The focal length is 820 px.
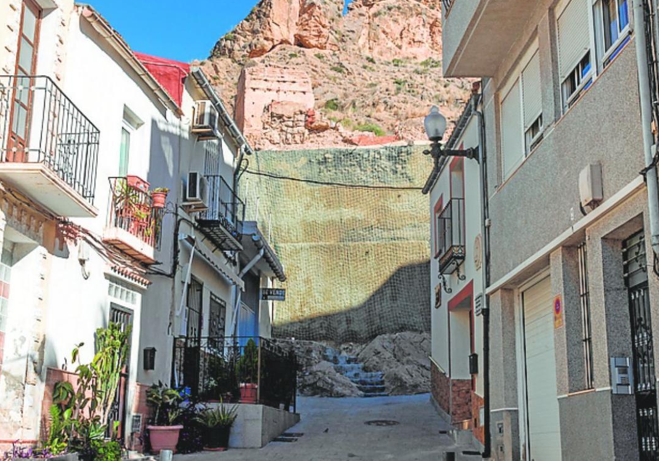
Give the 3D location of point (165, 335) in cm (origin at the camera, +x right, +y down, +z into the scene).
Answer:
(-294, 189, 1477)

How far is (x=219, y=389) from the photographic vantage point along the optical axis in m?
15.5

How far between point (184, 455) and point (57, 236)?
4.56 meters

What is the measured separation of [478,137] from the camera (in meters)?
13.7

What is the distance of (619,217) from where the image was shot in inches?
308

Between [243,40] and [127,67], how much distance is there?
214 ft

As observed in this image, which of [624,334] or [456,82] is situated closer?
[624,334]

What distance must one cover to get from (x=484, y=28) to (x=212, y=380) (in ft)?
27.4

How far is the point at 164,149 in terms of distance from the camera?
49.3 ft

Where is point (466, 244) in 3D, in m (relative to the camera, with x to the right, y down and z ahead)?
(2.56, 0.26, 15.38)

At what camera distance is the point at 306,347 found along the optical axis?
30.1m

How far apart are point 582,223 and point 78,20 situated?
740cm

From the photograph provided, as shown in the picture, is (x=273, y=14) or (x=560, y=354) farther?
(x=273, y=14)

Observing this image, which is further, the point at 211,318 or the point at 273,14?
the point at 273,14

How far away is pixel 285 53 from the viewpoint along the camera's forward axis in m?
75.5

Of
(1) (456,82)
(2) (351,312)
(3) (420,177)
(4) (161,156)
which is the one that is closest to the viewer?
(4) (161,156)

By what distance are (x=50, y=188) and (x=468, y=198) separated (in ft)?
27.4

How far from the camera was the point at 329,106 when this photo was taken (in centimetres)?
6890

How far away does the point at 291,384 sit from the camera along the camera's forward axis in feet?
61.8

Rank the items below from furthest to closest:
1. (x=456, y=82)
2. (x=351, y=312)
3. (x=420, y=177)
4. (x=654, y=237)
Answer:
1. (x=456, y=82)
2. (x=420, y=177)
3. (x=351, y=312)
4. (x=654, y=237)

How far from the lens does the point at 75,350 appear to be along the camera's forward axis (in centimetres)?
1088

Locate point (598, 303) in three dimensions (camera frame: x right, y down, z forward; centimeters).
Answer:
(273, 74, 835)

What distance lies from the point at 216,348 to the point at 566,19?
1029cm
